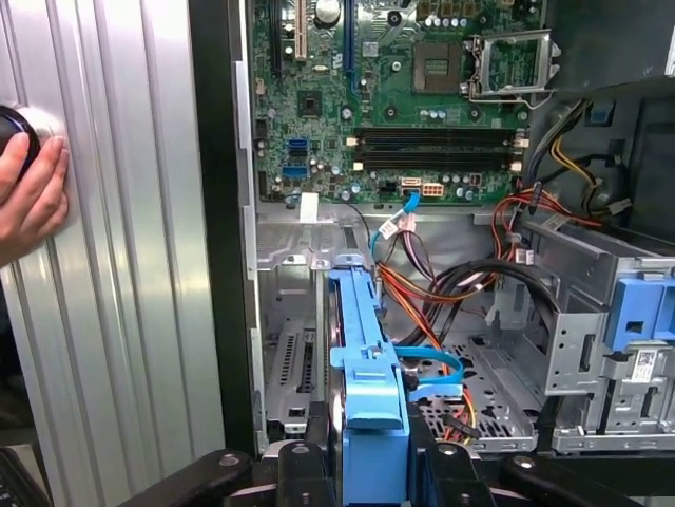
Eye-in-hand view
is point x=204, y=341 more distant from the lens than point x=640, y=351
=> yes
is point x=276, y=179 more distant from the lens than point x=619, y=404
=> yes
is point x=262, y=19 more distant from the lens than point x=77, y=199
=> no
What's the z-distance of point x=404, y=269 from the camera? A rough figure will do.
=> around 418 mm
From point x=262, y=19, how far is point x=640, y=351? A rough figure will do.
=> around 381 mm
